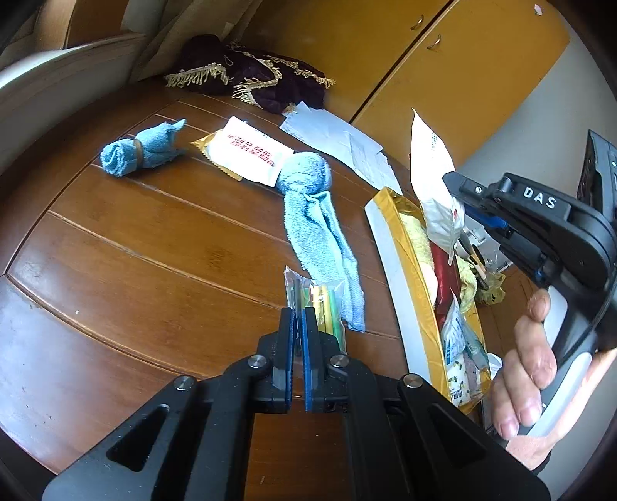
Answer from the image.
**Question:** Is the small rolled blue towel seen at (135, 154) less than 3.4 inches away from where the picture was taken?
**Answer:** No.

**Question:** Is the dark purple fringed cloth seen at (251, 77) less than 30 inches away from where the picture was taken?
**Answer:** Yes.

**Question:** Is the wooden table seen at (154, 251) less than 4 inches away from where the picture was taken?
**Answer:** No.

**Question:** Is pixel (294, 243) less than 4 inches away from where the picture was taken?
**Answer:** No.

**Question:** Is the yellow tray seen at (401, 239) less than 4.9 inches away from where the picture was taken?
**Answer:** No.

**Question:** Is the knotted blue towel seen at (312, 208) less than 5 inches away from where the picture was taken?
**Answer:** No.

